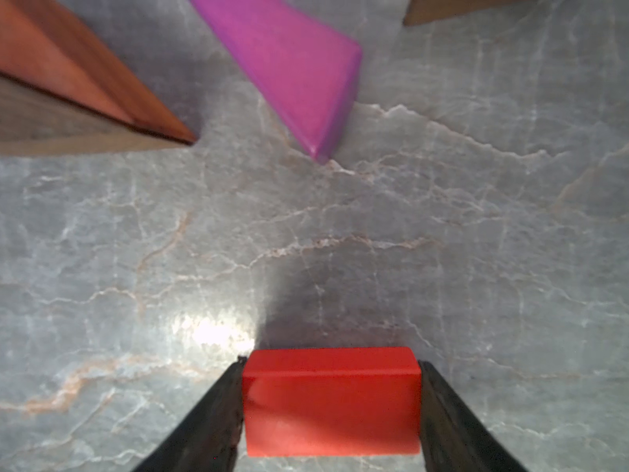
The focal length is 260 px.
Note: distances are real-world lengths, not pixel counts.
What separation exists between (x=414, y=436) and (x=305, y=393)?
3.9 cm

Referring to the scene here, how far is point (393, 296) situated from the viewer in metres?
0.097

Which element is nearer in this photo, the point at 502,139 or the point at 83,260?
the point at 502,139

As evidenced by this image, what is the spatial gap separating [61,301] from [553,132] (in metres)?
0.190

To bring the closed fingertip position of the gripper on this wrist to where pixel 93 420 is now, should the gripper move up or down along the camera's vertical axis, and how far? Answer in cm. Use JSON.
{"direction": "down", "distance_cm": 2.4}

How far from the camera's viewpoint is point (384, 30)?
84mm

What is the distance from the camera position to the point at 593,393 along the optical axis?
0.096m

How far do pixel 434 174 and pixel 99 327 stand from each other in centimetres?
14.0

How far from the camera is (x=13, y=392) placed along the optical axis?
0.119 meters

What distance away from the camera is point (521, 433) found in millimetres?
101

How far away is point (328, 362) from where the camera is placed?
91 millimetres

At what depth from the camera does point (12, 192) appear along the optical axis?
0.105 meters

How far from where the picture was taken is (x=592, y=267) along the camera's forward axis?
0.290ft

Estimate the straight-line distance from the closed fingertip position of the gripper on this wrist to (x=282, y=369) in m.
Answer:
0.019

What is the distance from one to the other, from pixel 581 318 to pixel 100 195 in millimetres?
181

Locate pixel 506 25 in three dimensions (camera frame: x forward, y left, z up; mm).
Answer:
(80, -61, 62)

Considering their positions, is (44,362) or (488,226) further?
(44,362)

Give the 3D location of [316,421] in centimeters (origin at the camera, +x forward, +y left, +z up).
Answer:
(8.8, -0.1, -5.7)

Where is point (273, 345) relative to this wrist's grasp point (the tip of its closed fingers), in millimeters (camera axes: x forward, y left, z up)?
(8, 20, 9)

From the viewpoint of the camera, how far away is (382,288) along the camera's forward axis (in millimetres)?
96

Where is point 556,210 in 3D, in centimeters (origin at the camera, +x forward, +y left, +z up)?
(8.7, -8.3, 0.8)

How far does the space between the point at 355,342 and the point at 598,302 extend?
0.088m

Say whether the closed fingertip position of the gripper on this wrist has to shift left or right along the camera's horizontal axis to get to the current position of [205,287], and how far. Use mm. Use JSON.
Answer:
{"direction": "left", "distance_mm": 46}

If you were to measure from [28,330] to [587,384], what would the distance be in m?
0.220

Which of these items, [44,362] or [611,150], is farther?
[44,362]
